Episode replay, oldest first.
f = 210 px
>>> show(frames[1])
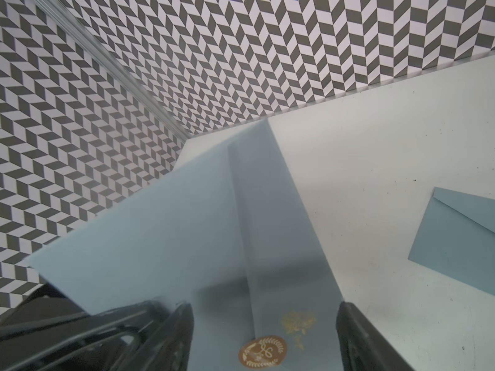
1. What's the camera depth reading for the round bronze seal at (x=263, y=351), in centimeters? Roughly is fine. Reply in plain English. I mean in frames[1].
It's about 11 centimeters away.
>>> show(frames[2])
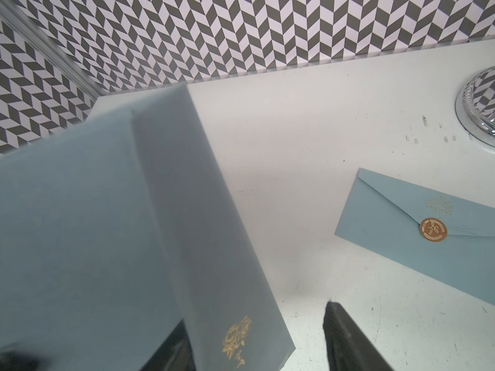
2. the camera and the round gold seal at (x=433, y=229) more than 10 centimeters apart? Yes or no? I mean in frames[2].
Yes.
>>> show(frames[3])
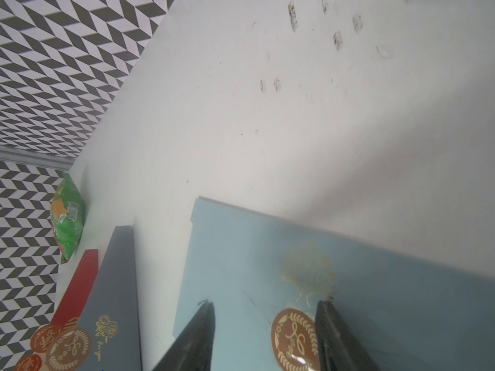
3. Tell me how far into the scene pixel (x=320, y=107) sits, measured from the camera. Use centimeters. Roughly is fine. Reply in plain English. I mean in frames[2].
40 centimeters, roughly.
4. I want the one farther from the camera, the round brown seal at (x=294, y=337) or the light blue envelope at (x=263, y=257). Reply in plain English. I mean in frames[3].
The light blue envelope, I'd say.
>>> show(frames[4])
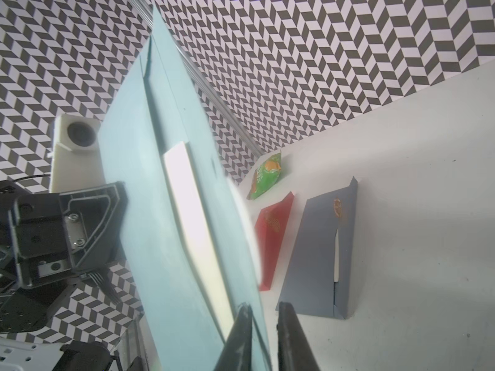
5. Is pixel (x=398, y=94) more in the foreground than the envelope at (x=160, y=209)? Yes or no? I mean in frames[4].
No.
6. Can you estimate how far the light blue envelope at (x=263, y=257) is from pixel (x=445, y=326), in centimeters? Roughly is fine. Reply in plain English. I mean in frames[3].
The distance is about 8 centimeters.
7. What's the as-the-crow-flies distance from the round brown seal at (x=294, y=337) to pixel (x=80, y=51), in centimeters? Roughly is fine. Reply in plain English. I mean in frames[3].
~45 centimeters
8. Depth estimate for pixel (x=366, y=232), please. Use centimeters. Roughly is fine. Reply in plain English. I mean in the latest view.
It's roughly 27 centimeters from the lens.
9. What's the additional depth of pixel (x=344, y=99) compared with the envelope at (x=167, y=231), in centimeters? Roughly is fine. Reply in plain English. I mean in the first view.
Around 38 centimeters, I think.
